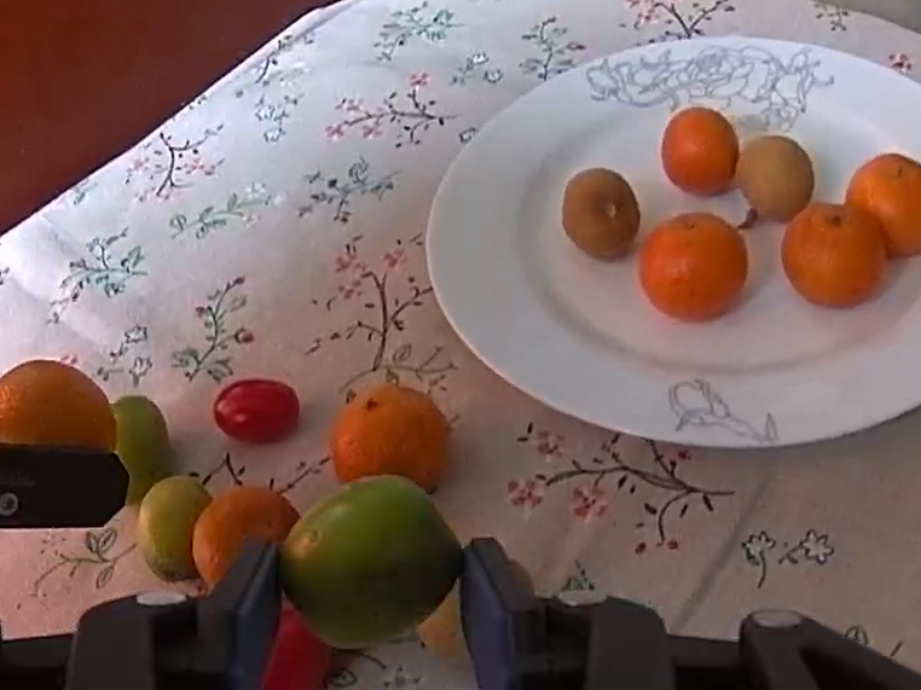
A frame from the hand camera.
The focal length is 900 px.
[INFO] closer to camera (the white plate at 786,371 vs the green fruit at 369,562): the green fruit
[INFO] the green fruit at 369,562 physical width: 2.6 cm
